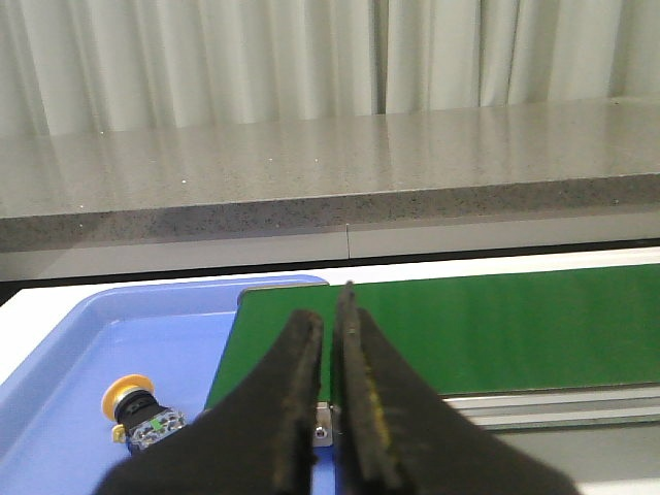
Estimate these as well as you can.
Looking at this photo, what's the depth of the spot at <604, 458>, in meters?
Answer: 0.314 meters.
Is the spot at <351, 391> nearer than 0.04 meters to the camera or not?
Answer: No.
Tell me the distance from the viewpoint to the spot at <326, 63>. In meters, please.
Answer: 1.129 meters.
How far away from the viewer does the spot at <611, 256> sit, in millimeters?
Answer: 604 millimeters.
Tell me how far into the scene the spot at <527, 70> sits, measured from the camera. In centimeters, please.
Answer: 114.0 centimeters.
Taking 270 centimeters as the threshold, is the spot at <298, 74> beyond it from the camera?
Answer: No.
